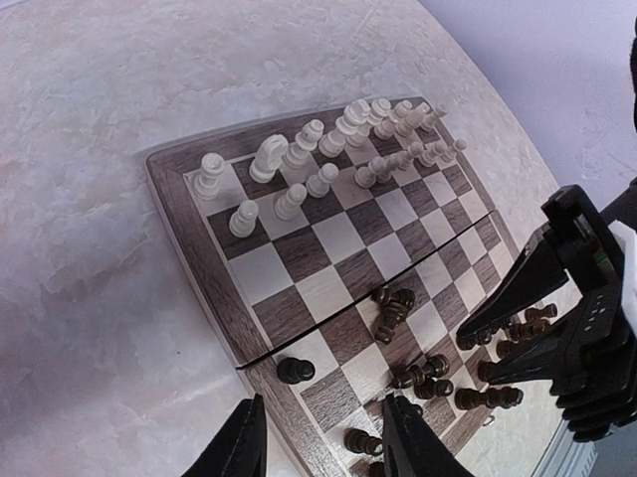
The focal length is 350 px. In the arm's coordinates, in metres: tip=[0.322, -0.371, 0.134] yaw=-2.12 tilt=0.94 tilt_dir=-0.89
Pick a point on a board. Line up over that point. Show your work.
Board: at (269, 285)
Where the gripper would land: (239, 397)
Error right in the picture: about 0.010 m
Error up in the picture: about 0.067 m
Picture right, in the arm's axes = (cos(yaw), sin(yaw)) = (cos(-2.12), sin(-2.12)) = (-0.522, -0.853)
Picture up, in the arm's axes = (-sin(yaw), cos(yaw)) = (0.853, -0.522)
Move = error right * picture right + error up * picture up = 0.010 * (-0.522, -0.853) + 0.067 * (0.853, -0.522) = (0.052, -0.044) m
Target = tip + move = (0.322, -0.371) + (0.052, -0.044) = (0.374, -0.415) m
Length of the move = sqrt(0.052^2 + (-0.044)^2) = 0.068 m
Already lined up (within 0.02 m)? 0.068 >= 0.02, so no
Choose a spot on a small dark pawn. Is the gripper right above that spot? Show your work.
Small dark pawn: at (430, 390)
Where the gripper would land: (239, 397)
Error right in the picture: about 0.118 m
Error up in the picture: about 0.001 m
Picture right, in the arm's axes = (cos(yaw), sin(yaw)) = (cos(-2.12), sin(-2.12)) = (-0.522, -0.853)
Picture up, in the arm's axes = (-sin(yaw), cos(yaw)) = (0.853, -0.522)
Move = error right * picture right + error up * picture up = 0.118 * (-0.522, -0.853) + 0.001 * (0.853, -0.522) = (-0.061, -0.101) m
Target = tip + move = (0.322, -0.371) + (-0.061, -0.101) = (0.261, -0.472) m
Length of the move = sqrt((-0.061)^2 + (-0.101)^2) = 0.118 m
Lined up (within 0.02 m)? 0.118 >= 0.02, so no
